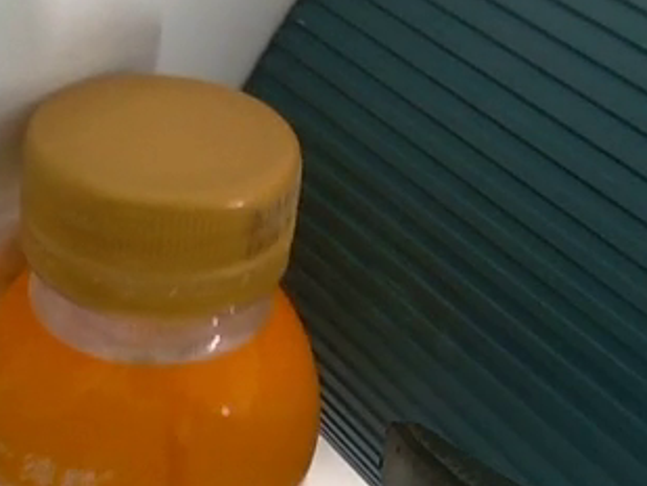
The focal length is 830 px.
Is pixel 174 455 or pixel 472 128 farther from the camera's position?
pixel 472 128

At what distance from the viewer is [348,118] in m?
0.15

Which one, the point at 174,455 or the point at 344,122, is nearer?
the point at 174,455

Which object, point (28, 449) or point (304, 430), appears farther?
point (304, 430)

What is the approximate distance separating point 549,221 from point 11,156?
8.6 cm

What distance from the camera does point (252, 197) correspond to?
107 mm

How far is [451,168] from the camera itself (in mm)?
148

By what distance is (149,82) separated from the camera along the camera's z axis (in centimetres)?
12.4

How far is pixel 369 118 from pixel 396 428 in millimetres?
55

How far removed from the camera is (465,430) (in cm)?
14.8

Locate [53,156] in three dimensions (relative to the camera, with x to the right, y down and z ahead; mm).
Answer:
(-34, -11, 103)

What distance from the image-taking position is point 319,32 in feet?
0.51

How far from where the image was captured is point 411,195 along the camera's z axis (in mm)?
150

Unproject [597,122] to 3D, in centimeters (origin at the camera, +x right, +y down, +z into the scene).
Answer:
(4.3, -1.9, 14.4)

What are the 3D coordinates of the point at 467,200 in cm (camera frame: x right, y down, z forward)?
(2.4, -0.7, 14.7)

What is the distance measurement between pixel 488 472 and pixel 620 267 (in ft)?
0.14

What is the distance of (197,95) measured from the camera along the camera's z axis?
123 millimetres

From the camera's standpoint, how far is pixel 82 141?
0.11 meters

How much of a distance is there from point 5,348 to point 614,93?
10.5 cm

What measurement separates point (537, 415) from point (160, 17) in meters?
0.09

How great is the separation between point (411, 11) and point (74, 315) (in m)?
0.08
